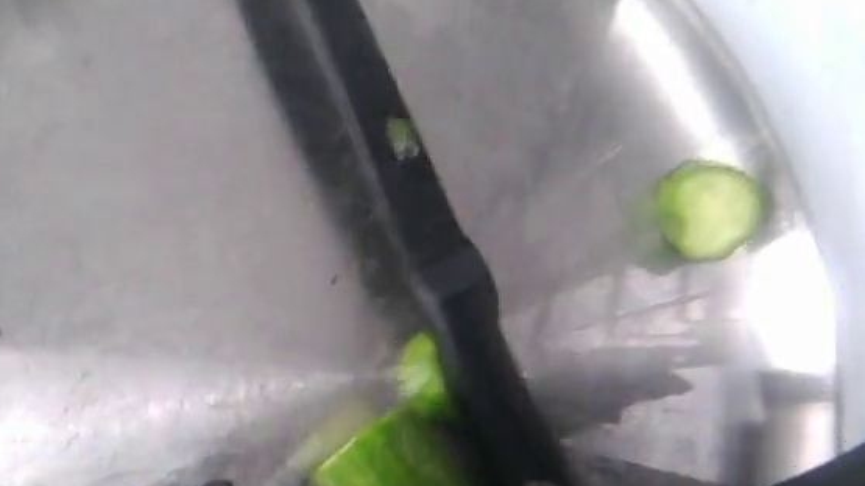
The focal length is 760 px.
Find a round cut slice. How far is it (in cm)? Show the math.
Location: (708, 209)
Edge pixels: (653, 211), (762, 211)
Apparent size = 762 − 653 = 109 px
Actual size ≈ 3.2 cm
Distance = focal length × actual size ÷ apparent size = 760 × 3.2 ÷ 109 = 22.3 cm
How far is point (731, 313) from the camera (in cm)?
21.4
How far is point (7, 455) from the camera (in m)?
0.150
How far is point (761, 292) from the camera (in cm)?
21.8
